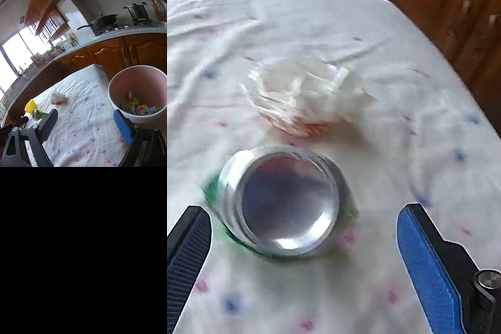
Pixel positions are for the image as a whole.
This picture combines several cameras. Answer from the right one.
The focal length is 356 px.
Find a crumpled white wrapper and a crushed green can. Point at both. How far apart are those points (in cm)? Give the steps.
Crumpled white wrapper: at (307, 92), depth: about 25.0 cm
Crushed green can: at (281, 200), depth: about 15.3 cm
Offset across the image: about 5.6 cm
Depth offset = 25.0 - 15.3 = 9.7 cm
Distance = sqrt(offset across the image^2 + depth offset^2) = sqrt(5.6^2 + 9.7^2) = 11.2 cm
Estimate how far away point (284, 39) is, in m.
0.37
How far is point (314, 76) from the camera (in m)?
0.25
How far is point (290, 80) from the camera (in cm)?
25.6
